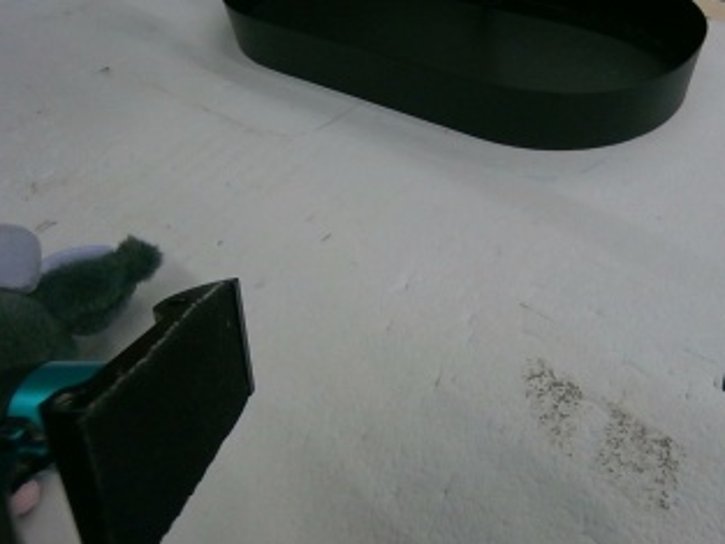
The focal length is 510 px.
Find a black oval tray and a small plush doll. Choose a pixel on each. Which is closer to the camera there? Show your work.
Black oval tray: at (540, 75), depth ≈ 27.9 cm
Small plush doll: at (26, 302), depth ≈ 14.1 cm
Compare the depths: 14.1 < 27.9
Closer to the camera: small plush doll
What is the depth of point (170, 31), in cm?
34.4
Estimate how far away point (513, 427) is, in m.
0.150
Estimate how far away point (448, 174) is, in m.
0.228
